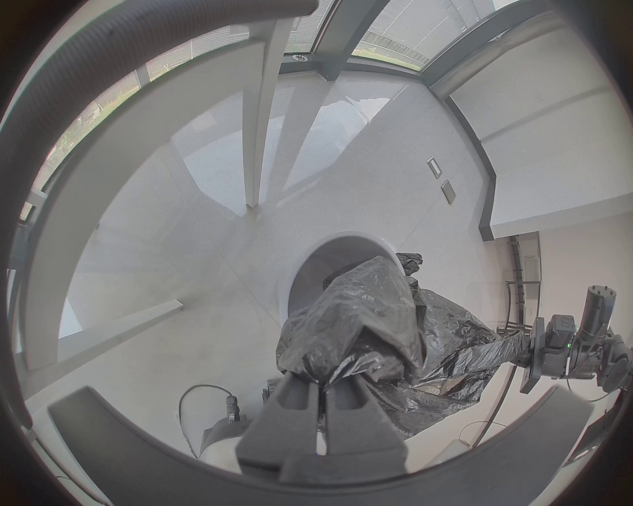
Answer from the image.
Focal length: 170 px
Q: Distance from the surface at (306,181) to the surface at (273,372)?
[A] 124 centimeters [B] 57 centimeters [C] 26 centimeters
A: B
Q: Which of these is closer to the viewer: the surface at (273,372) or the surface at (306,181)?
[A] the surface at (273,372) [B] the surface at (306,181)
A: A
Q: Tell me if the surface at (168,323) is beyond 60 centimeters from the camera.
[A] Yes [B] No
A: B
